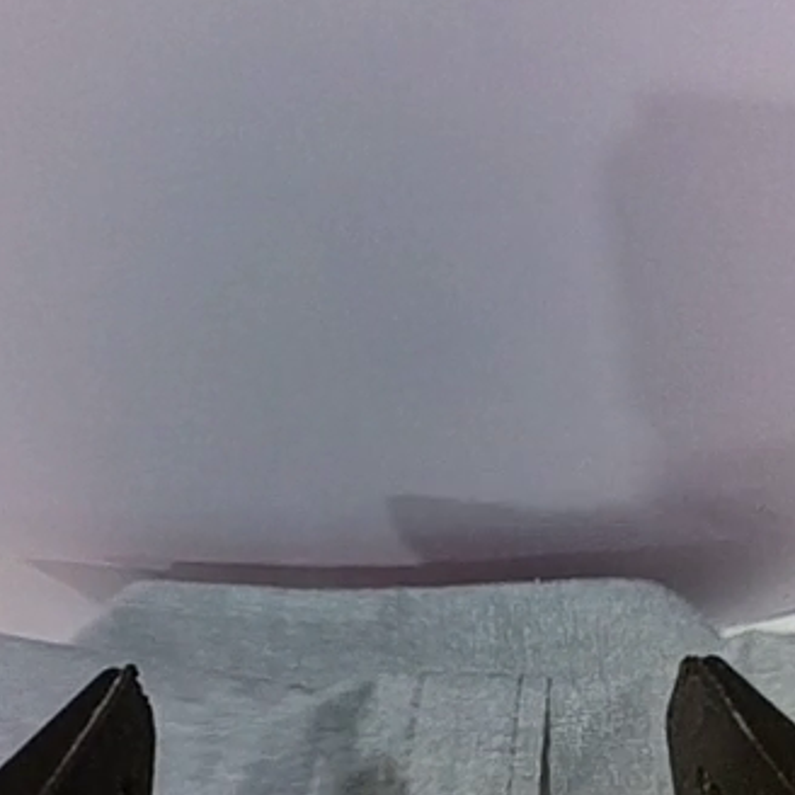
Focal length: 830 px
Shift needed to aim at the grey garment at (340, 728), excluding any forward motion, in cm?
1.2 centimeters left and 4.5 centimeters down in the end effector's frame.
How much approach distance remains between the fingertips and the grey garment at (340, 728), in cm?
2.9 centimeters more.
